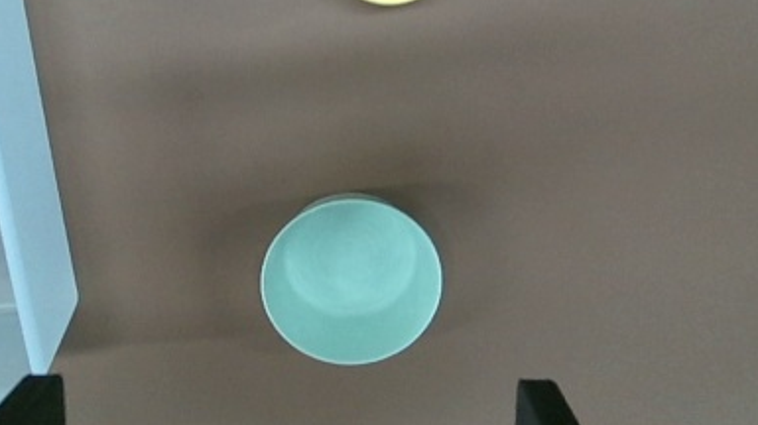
Would the gripper be moving toward the bowl at [351, 280] if it shifted to the right?
Answer: Yep.
Is 70 centimetres of forward travel enough to carry the fingertips beyond the point where they line up with the bowl at [351, 280]?
Answer: Yep.
